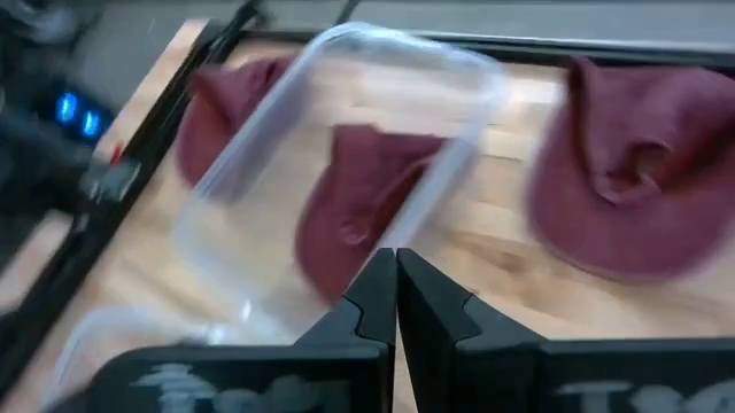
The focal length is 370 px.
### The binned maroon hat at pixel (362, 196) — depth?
The distance from the camera to the binned maroon hat at pixel (362, 196) is 38.8 centimeters.

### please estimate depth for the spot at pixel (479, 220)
The spot at pixel (479, 220) lies at roughly 38.1 centimeters from the camera.

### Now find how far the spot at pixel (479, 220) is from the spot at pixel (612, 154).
The distance from the spot at pixel (612, 154) to the spot at pixel (479, 220) is 13.3 centimeters.

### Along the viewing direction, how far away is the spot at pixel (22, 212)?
The spot at pixel (22, 212) sits 48.2 centimeters from the camera.

